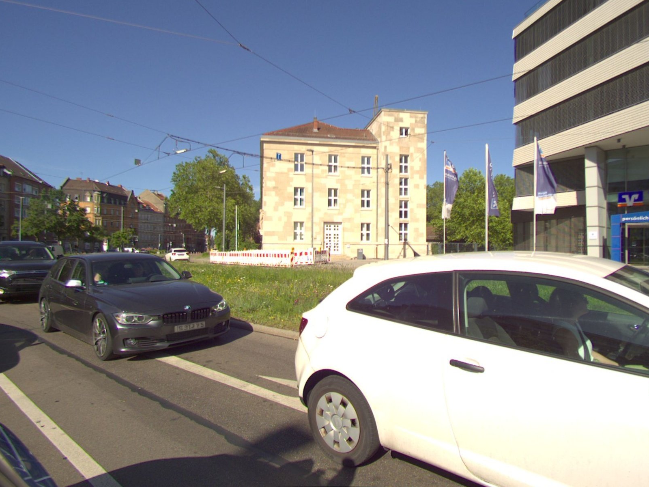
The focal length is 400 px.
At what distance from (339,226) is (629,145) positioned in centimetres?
2538

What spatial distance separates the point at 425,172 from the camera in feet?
141

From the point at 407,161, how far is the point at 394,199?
4178 mm

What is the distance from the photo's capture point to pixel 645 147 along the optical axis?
91.2ft

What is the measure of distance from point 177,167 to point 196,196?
20.7 feet

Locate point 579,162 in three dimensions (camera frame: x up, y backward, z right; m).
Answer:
(6.04, -30.70, 19.51)

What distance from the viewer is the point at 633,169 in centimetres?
2820

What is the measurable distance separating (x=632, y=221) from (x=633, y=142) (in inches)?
212

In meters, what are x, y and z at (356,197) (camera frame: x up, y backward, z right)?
(4.81, -43.16, 3.45)

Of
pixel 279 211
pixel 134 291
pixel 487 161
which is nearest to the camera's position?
pixel 134 291

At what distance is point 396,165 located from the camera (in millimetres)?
42356

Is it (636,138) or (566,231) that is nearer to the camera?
(636,138)

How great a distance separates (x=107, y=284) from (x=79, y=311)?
1.11m

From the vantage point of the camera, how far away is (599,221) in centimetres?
2792

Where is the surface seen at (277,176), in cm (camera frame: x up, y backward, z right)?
(669, -4188, -487)

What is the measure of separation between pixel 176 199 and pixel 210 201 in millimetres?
7236

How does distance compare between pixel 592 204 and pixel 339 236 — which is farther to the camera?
pixel 339 236

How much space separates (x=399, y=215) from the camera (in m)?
42.5

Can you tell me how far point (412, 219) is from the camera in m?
42.5

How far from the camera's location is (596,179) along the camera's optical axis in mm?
27826

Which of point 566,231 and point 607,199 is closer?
point 607,199

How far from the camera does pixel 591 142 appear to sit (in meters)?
27.1

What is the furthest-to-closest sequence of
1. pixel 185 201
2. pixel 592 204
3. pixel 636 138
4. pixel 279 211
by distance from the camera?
pixel 185 201 → pixel 279 211 → pixel 592 204 → pixel 636 138
